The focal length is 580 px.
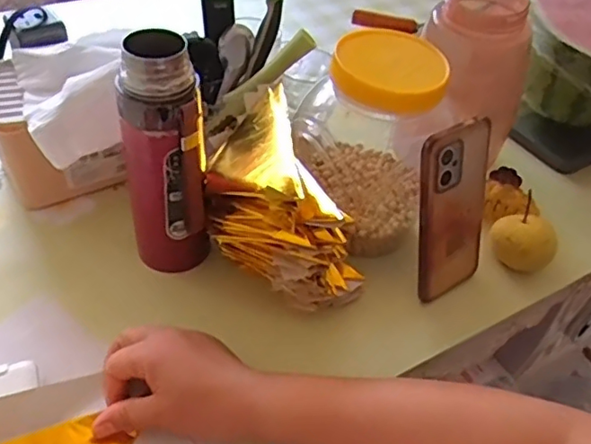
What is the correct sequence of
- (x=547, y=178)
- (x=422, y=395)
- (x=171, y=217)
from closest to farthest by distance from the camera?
(x=422, y=395)
(x=171, y=217)
(x=547, y=178)

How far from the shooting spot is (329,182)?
56.8cm

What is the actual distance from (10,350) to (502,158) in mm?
592

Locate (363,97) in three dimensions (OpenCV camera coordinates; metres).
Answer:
(0.054, -0.098, 0.460)

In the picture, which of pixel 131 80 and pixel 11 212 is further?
pixel 11 212

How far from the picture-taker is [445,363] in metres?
0.55

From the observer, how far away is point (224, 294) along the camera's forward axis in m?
0.56

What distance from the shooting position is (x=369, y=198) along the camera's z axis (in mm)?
561

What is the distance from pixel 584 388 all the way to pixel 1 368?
76.0cm

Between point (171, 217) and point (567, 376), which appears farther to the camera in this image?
point (567, 376)

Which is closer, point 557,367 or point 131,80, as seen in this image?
point 131,80

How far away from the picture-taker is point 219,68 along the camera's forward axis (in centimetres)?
60.0

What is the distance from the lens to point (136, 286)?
1.799 feet

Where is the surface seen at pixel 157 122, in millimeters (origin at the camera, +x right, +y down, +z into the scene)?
(-105, -76, 443)

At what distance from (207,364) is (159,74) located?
0.688 ft

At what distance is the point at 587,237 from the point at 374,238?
35.8 cm

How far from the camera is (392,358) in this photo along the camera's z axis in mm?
575

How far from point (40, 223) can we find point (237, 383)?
294mm

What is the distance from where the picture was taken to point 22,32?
59.6cm

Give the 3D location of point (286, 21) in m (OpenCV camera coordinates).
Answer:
(-0.015, -0.323, 0.936)

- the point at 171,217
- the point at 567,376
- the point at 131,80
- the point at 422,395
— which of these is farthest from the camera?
the point at 567,376

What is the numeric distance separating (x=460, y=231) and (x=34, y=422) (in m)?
0.38

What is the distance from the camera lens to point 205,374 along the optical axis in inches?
15.70
